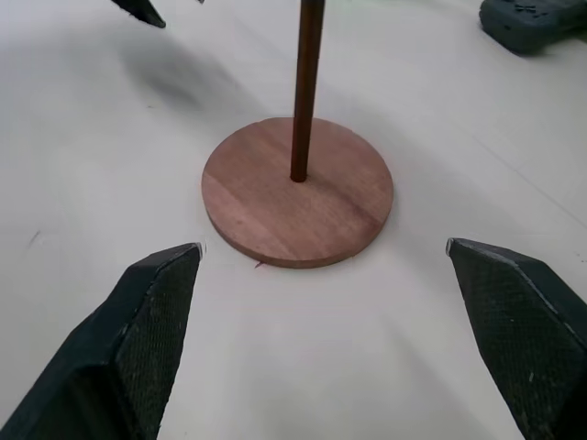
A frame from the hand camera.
(1) How far back from the lens is point (67, 356) in inches?
Solution: 2.2
(2) Depth of point (541, 194) from the viewer in inches?
Solution: 11.2
(3) Please determine how far apart point (388, 169) and point (67, 356) are. [inches]
Solution: 10.6
